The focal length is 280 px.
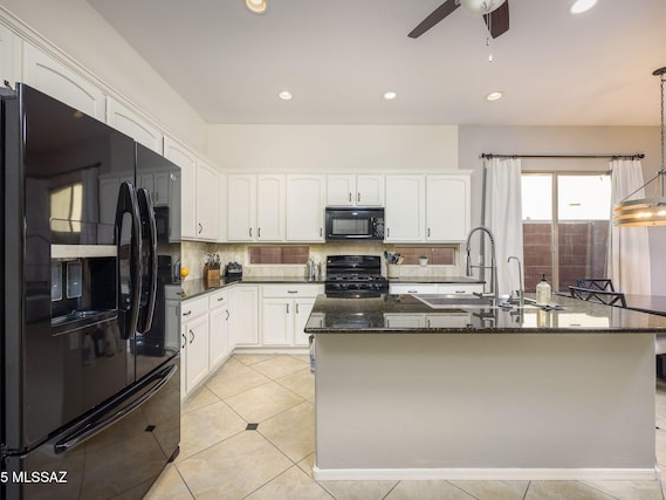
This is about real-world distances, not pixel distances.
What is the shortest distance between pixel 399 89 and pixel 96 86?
2586mm

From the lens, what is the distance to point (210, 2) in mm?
1934

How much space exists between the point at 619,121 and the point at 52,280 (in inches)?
228

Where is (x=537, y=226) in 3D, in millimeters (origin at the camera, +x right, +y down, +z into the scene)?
(2935, -333, 3921)

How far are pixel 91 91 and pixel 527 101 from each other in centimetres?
404

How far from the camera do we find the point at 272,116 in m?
3.66

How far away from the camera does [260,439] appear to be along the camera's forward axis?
1.93 meters

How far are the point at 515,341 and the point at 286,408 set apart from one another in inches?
69.9

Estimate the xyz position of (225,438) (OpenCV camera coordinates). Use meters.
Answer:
(-0.74, 1.30, 1.95)

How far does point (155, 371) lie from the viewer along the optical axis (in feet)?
4.90

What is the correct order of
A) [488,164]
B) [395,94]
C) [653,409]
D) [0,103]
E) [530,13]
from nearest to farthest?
1. [0,103]
2. [653,409]
3. [530,13]
4. [395,94]
5. [488,164]

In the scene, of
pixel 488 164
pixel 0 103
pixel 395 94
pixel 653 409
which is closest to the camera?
pixel 0 103

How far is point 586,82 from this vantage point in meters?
2.79

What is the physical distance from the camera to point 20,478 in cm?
91

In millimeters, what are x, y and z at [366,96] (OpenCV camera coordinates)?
(387, -1715, 3121)

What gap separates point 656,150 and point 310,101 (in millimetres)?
4763

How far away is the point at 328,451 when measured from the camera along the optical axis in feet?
5.12

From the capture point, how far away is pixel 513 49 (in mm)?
2324

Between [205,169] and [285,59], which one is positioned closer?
[285,59]

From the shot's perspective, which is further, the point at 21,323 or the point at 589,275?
the point at 589,275

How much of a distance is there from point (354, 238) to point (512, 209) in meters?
2.20

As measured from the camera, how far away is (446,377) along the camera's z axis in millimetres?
1527

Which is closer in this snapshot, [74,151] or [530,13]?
[74,151]
